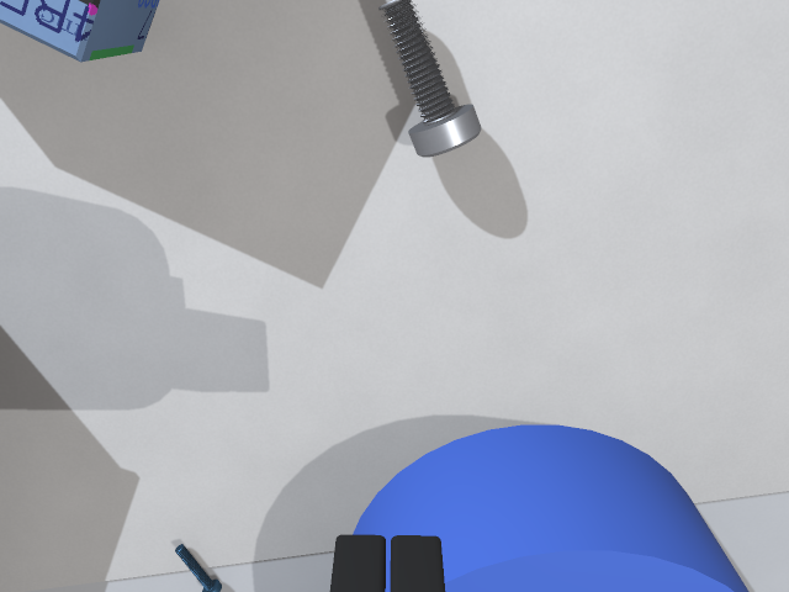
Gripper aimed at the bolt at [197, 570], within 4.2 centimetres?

no

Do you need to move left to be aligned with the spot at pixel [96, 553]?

yes

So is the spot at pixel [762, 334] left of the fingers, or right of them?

right

